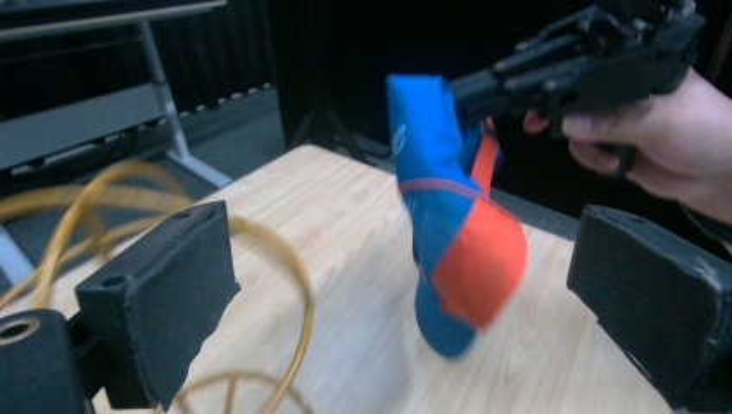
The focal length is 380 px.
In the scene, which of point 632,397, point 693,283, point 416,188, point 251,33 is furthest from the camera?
point 251,33

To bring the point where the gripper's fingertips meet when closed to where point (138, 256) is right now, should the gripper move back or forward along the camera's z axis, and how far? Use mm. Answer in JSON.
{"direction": "back", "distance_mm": 46}

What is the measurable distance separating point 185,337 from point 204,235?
21 mm

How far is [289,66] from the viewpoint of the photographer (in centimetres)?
154.6

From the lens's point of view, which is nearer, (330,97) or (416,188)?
(416,188)

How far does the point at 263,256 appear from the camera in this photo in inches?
18.61

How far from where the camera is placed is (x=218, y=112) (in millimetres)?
2317

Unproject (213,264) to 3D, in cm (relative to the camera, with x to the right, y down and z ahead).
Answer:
(-3.5, 1.3, 8.5)

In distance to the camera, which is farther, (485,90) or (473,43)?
(473,43)

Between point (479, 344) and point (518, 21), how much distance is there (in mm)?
1076

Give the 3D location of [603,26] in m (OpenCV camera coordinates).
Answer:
(0.139, -0.106, 0.217)

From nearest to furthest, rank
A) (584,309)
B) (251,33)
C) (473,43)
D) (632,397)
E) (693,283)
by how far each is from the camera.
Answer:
1. (693,283)
2. (632,397)
3. (584,309)
4. (473,43)
5. (251,33)

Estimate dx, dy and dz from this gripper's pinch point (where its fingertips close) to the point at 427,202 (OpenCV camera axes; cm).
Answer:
(2.4, -1.0, 9.3)

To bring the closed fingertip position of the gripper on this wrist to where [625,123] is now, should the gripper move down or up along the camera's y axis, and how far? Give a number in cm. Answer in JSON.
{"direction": "up", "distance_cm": 5.5}

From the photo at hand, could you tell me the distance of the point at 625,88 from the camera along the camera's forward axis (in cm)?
19.5

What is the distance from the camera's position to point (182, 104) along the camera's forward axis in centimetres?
220.1

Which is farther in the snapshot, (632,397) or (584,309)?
(584,309)

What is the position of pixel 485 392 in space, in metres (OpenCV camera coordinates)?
(0.108, 0.167, 0.337)

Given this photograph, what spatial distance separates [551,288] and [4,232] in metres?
1.800

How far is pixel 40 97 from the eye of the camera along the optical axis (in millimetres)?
1555

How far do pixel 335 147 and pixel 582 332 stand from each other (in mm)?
1501

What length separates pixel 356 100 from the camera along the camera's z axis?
5.598ft

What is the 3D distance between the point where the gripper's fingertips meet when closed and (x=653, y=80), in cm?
17.5

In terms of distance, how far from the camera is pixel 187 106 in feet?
7.311

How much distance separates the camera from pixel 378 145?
6.016 ft

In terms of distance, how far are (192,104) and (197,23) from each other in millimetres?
455

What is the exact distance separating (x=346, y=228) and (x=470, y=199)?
331 mm
